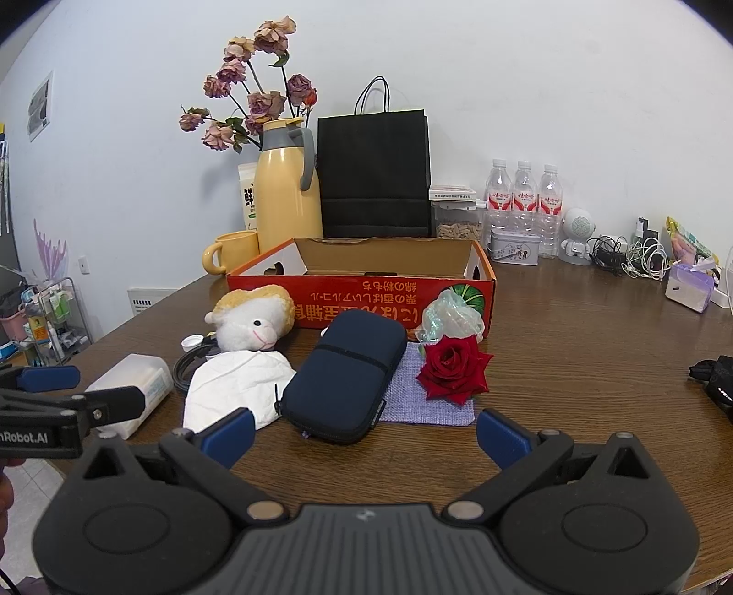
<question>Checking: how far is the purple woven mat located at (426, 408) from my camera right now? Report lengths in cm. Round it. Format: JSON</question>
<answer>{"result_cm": 27}</answer>
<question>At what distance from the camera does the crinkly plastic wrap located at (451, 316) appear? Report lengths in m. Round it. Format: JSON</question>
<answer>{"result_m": 0.32}</answer>
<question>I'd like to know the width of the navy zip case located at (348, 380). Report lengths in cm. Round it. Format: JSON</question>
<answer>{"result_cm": 7}</answer>
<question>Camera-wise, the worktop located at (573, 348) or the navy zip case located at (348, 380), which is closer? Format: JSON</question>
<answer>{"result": "navy zip case"}</answer>
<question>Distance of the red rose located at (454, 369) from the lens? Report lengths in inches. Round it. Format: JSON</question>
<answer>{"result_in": 10}</answer>
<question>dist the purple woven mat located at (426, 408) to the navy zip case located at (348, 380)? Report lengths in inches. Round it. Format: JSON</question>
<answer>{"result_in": 3}</answer>
